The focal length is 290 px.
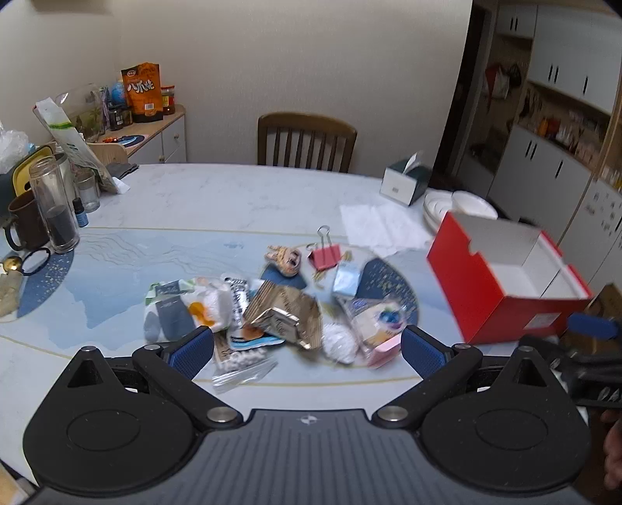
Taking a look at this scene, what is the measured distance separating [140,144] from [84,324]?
2.285 feet

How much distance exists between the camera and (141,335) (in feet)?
1.08

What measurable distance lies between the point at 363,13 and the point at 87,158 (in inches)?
48.13

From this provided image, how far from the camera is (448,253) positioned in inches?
18.17

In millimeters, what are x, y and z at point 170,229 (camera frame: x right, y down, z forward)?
(-261, -56, 509)

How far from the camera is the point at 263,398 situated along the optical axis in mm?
295

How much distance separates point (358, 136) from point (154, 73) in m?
0.99

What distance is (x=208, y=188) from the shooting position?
2.104 ft

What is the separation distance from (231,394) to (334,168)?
4.083ft

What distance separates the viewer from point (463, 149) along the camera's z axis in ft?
9.25

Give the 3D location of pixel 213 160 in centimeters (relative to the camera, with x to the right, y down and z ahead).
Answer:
(-48.0, -50.0, 136.6)

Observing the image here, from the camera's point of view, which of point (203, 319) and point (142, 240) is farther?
point (142, 240)

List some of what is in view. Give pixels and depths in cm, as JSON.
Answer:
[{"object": "gold snack packet", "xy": [286, 313], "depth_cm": 33.4}, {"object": "pale blue box", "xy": [347, 276], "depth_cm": 38.4}, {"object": "wooden chair", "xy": [307, 142], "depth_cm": 133.1}, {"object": "pink binder clip", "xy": [325, 255], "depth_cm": 47.2}, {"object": "open red box", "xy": [502, 303], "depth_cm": 31.7}]

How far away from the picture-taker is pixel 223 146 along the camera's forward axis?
1319 mm

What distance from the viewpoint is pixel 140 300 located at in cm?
37.2

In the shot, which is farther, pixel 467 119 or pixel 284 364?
pixel 467 119

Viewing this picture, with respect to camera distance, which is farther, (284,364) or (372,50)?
(372,50)

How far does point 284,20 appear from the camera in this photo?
944 millimetres
